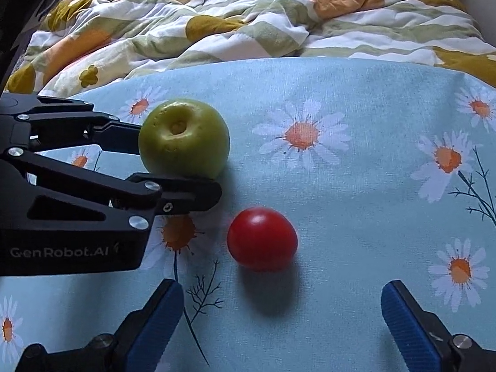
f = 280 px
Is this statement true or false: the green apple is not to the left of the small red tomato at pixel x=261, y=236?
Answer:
False
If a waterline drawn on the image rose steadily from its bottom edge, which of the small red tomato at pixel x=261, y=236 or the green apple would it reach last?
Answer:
The green apple
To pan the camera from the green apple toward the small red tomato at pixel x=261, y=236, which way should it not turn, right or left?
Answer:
Left
